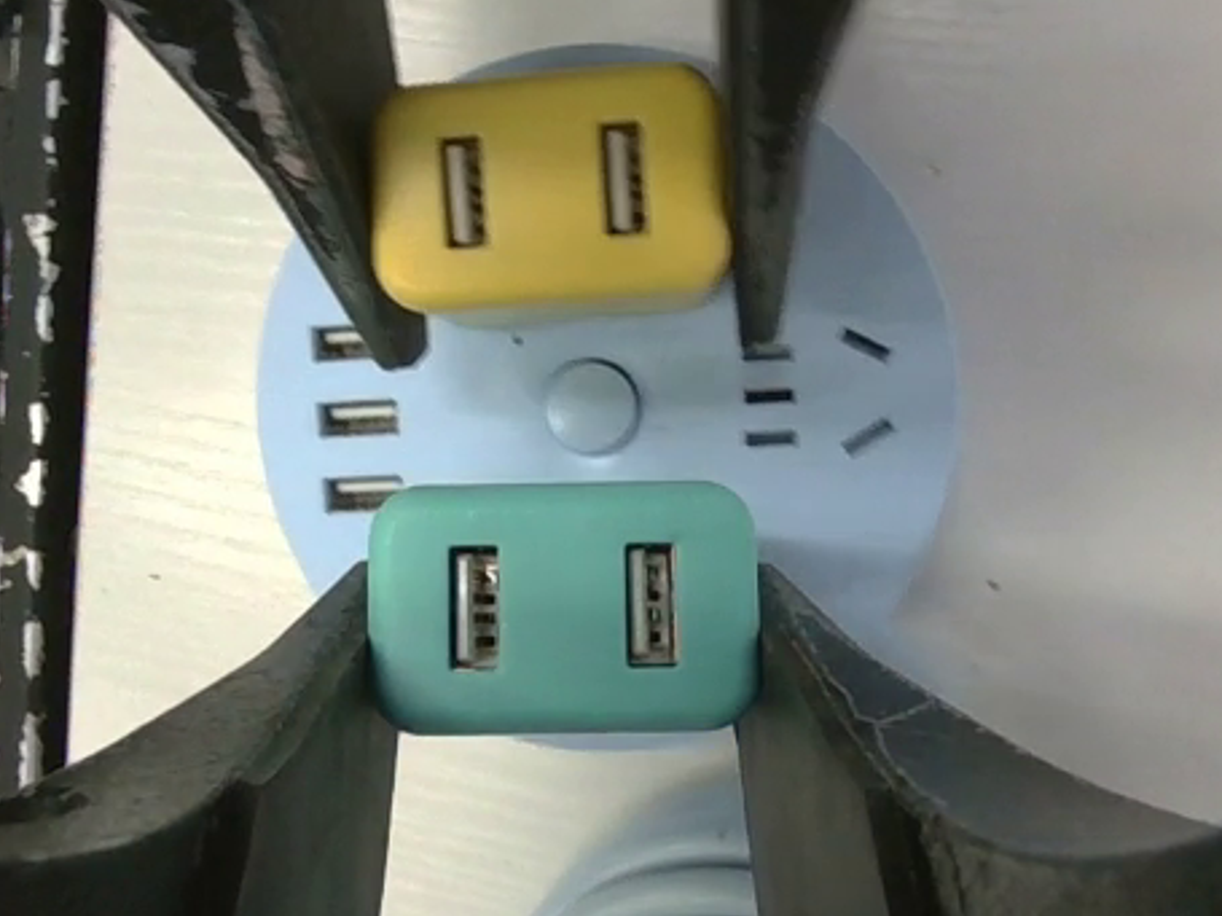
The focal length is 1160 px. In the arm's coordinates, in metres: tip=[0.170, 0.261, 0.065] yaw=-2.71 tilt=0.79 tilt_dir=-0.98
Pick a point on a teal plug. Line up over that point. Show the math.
Teal plug: at (557, 594)
Where the gripper would land: (567, 583)
Error right in the picture ≈ 0.004 m
Error up in the picture ≈ 0.006 m
Picture right, in the arm's axes = (cos(yaw), sin(yaw)) = (cos(-2.71), sin(-2.71)) = (-0.908, -0.418)
Picture up, in the arm's axes = (-sin(yaw), cos(yaw)) = (0.418, -0.908)
Move = error right × picture right + error up × picture up = 0.004 × (-0.908, -0.418) + 0.006 × (0.418, -0.908) = (-0.001, -0.007) m
Target = tip + move = (0.170, 0.261) + (-0.001, -0.007) = (0.169, 0.254) m
Distance to move = √((-0.001)² + (-0.007)²) = 0.007 m
Lined up to begin with (within 0.02 m)? 0.007 < 0.02, so yes
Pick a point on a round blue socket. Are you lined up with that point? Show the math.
Round blue socket: at (629, 396)
Where the gripper would land: (567, 583)
Error right in the picture ≈ 0.004 m
Error up in the picture ≈ 0.022 m
Picture right, in the arm's axes = (cos(yaw), sin(yaw)) = (cos(-2.71), sin(-2.71)) = (-0.908, -0.418)
Picture up, in the arm's axes = (-sin(yaw), cos(yaw)) = (0.418, -0.908)
Move = error right × picture right + error up × picture up = 0.004 × (-0.908, -0.418) + 0.022 × (0.418, -0.908) = (0.006, -0.022) m
Target = tip + move = (0.170, 0.261) + (0.006, -0.022) = (0.176, 0.239) m
Distance to move = √(0.006² + (-0.022)²) = 0.023 m
Lined up (within 0.02 m)? 0.023 ≥ 0.02, so no
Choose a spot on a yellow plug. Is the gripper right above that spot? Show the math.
Yellow plug: at (549, 208)
Where the gripper would land: (567, 583)
Error right in the picture ≈ 0.000 m
Error up in the picture ≈ 0.046 m
Picture right, in the arm's axes = (cos(yaw), sin(yaw)) = (cos(-2.71), sin(-2.71)) = (-0.908, -0.418)
Picture up, in the arm's axes = (-sin(yaw), cos(yaw)) = (0.418, -0.908)
Move = error right × picture right + error up × picture up = 0.000 × (-0.908, -0.418) + 0.046 × (0.418, -0.908) = (0.019, -0.042) m
Target = tip + move = (0.170, 0.261) + (0.019, -0.042) = (0.189, 0.219) m
Distance to move = √(0.019² + (-0.042)²) = 0.046 m
Lined up (within 0.02 m)? 0.046 ≥ 0.02, so no
